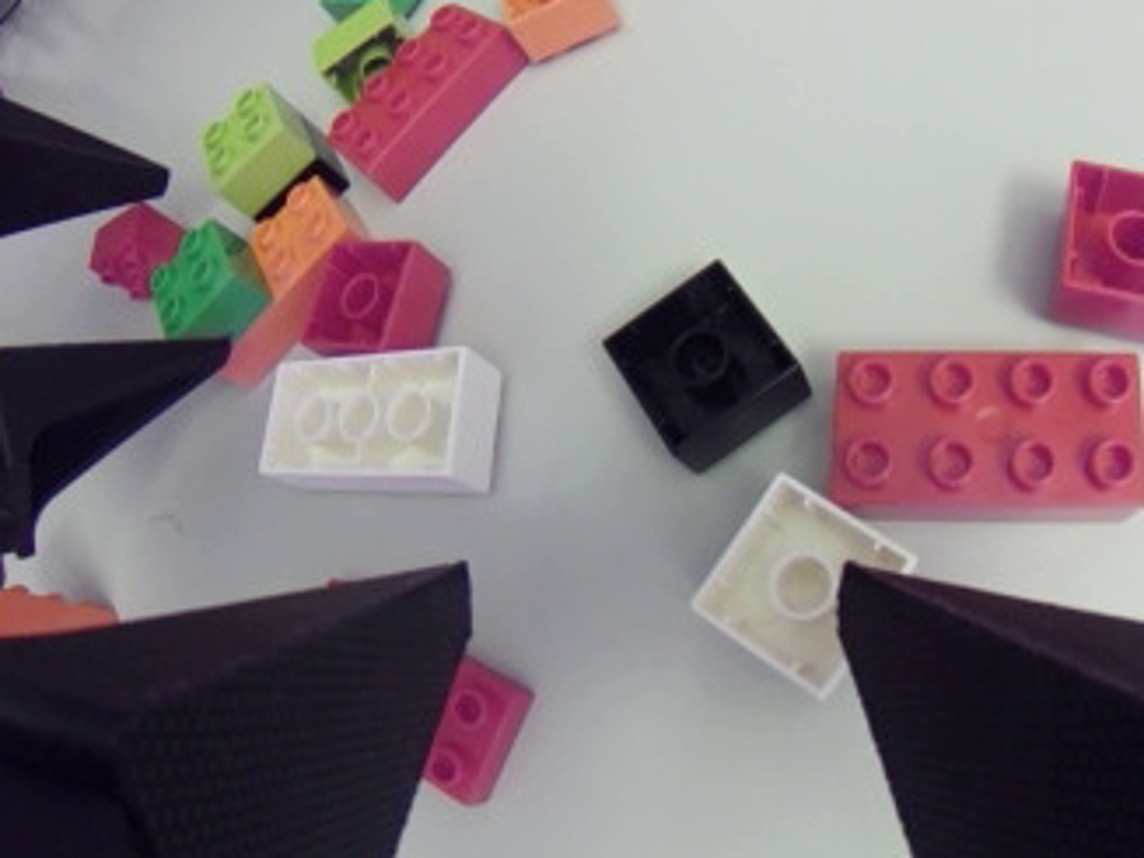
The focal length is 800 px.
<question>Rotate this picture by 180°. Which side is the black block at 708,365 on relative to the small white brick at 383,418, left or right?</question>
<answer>Left</answer>
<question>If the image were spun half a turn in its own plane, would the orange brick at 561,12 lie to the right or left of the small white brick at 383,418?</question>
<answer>Left</answer>
